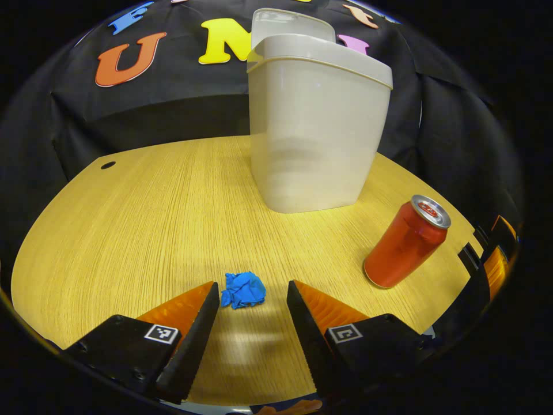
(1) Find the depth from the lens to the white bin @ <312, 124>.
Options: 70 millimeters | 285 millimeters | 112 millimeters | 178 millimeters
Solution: 178 millimeters
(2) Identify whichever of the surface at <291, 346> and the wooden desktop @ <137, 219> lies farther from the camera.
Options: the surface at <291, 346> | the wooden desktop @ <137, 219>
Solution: the wooden desktop @ <137, 219>
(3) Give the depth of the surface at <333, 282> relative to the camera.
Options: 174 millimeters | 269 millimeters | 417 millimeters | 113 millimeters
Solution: 174 millimeters
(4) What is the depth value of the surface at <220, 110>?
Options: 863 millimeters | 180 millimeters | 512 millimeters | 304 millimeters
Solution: 512 millimeters
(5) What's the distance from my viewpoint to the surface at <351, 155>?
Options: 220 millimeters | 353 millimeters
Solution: 220 millimeters
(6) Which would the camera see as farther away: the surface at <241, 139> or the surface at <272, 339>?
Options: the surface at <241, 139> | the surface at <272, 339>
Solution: the surface at <241, 139>
